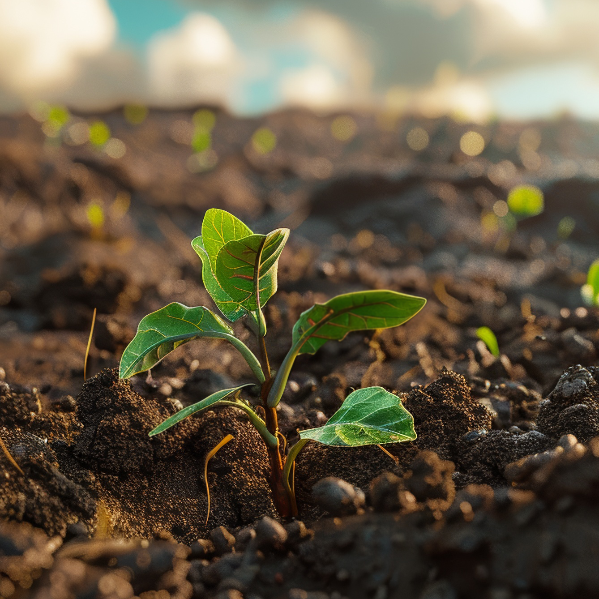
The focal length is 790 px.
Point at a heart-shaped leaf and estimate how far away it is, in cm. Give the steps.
Position in the image: (177, 335)
Opposite edges: (128, 344), (234, 332)
Size in pixels = sqrt((234 - 128)**2 + (344 - 332)**2) = 107 px
True size ~ 3.7 cm
Depth = focal length * true size / size in pixels = 790 * 3.7 / 107 = 27.3 cm
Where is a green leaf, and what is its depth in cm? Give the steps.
Position in the image: (352, 316)
Opposite edges: (293, 333), (425, 298)
Size in pixels = sqrt((425 - 293)**2 + (333 - 298)**2) = 137 px
True size ~ 4.7 cm
Depth = focal length * true size / size in pixels = 790 * 4.7 / 137 = 27.1 cm
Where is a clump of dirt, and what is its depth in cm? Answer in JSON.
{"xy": [585, 408], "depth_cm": 32.2}
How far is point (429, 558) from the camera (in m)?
0.224
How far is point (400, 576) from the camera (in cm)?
22.5
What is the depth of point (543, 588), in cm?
20.5
